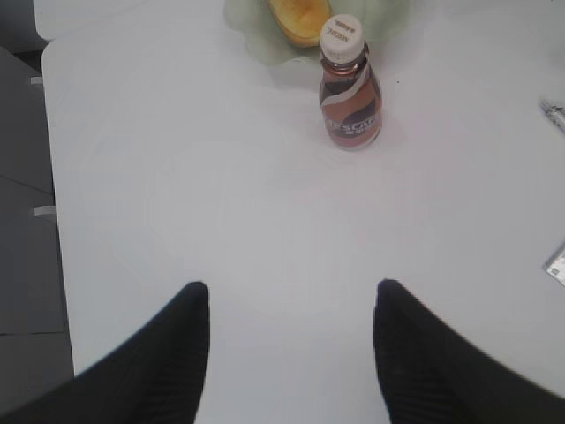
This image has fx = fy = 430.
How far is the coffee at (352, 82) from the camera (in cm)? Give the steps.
Physical size ~ 4.9 cm
Edges: (321, 82), (377, 82)
Size in pixels = 377 - 321 = 56 px
Depth = focal length * physical size / size in pixels = 430 * 4.9 / 56 = 37.6 cm
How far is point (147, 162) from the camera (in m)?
0.518
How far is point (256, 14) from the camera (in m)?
0.496
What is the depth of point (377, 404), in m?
0.396
